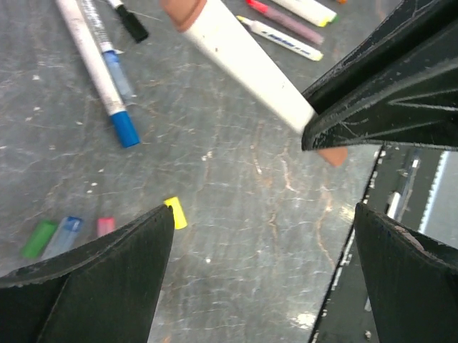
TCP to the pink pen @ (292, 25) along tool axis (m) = 0.286
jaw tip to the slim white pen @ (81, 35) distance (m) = 0.236
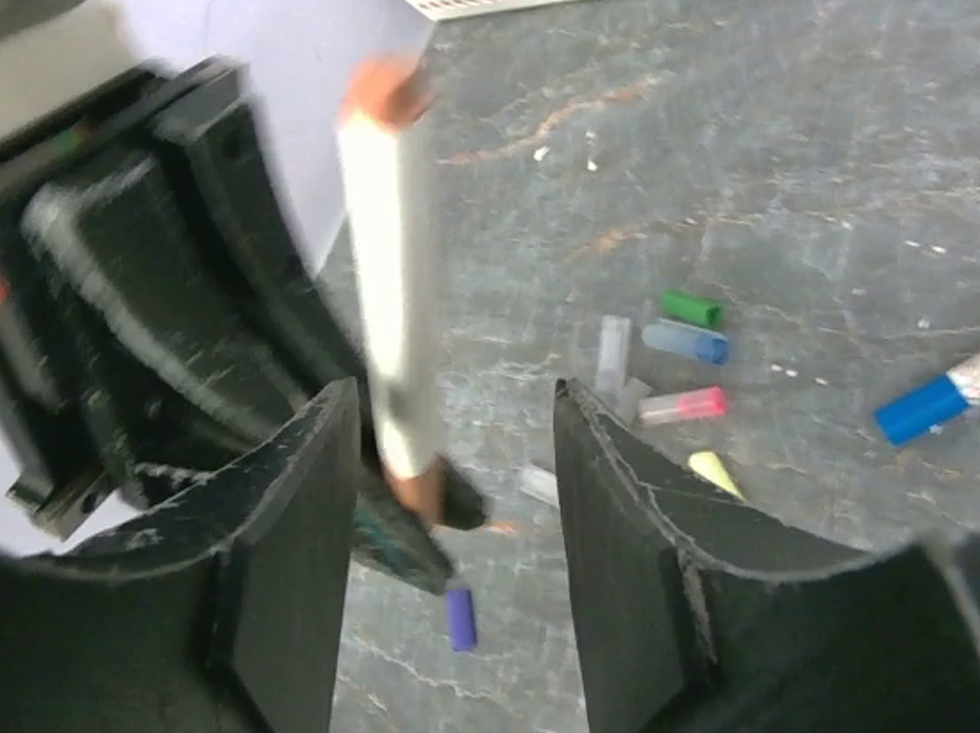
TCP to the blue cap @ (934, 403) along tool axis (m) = 0.071
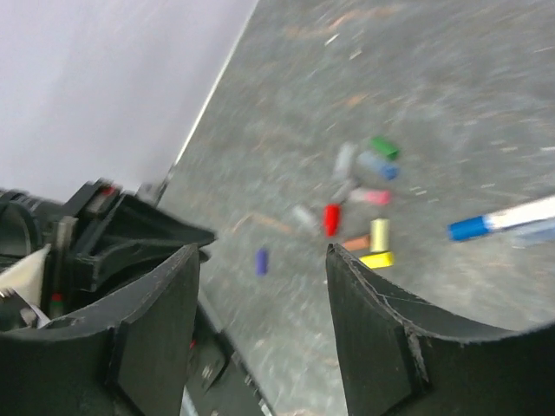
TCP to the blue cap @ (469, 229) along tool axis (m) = 0.095
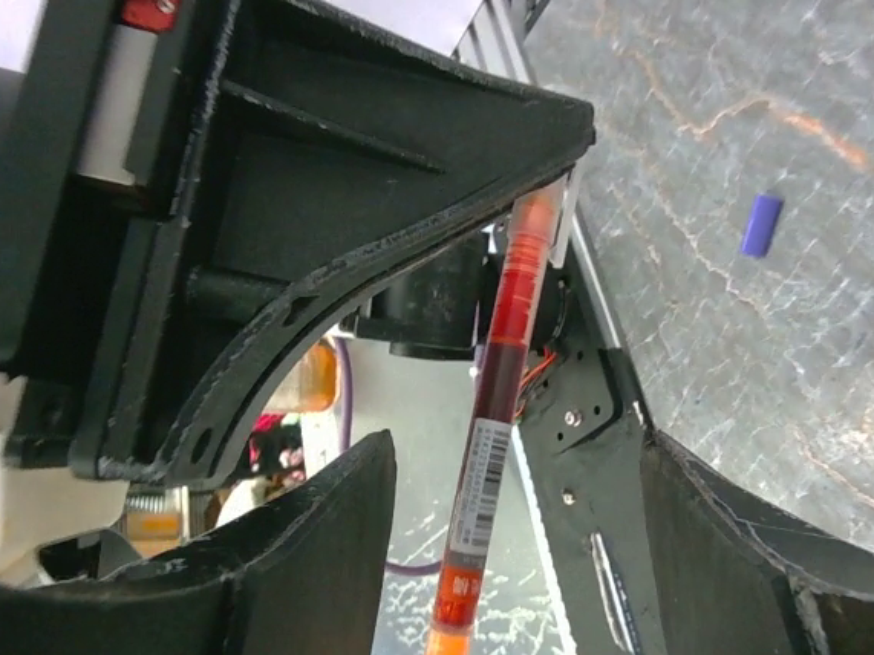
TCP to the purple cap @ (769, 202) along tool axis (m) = 0.191
